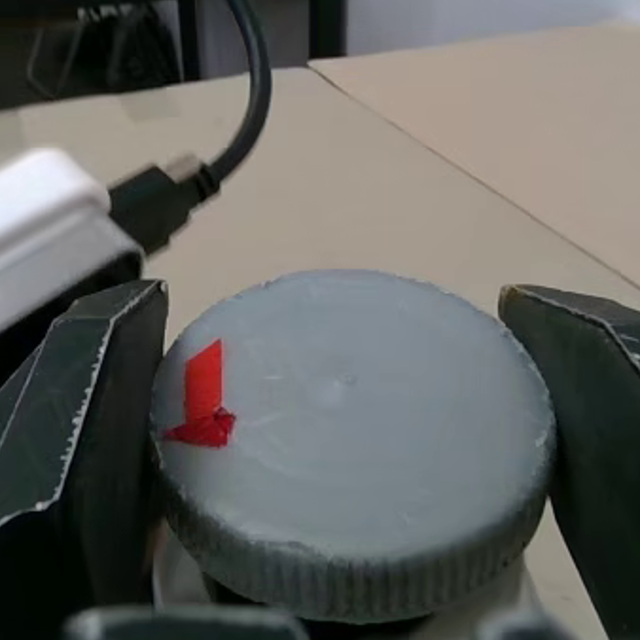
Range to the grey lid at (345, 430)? 3.1 inches from the camera.
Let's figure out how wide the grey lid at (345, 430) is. Close to 1.7 inches.
